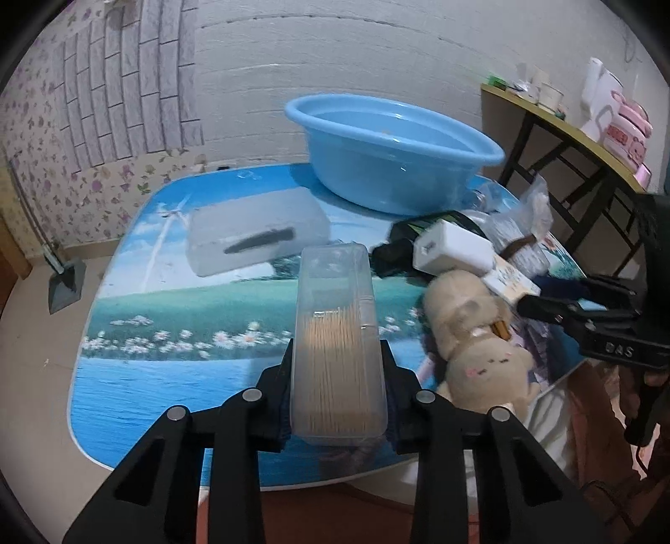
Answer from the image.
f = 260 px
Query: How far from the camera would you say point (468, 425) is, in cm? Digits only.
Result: 6.1
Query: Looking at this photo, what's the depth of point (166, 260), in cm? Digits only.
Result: 19.3
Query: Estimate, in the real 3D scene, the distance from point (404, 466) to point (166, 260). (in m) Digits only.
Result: 0.240
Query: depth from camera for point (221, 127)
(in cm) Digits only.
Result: 62.6
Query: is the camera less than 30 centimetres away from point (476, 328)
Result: yes
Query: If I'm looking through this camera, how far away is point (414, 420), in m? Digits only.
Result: 0.066
